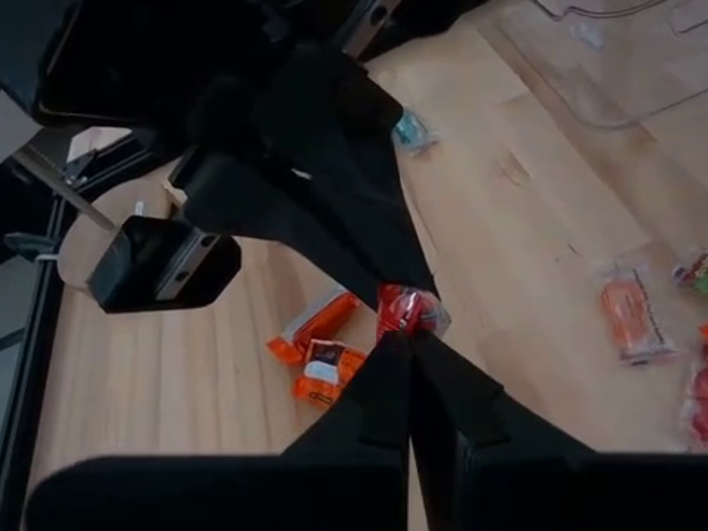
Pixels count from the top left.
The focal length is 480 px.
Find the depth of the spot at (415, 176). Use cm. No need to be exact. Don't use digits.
Forty-three centimetres

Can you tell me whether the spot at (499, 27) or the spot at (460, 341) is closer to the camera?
The spot at (460, 341)

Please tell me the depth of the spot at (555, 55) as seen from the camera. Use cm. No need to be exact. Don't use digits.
Forty-five centimetres

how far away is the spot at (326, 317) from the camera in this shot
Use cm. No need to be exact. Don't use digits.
Thirty-six centimetres

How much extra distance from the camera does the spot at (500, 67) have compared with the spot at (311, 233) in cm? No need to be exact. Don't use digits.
Thirty-two centimetres

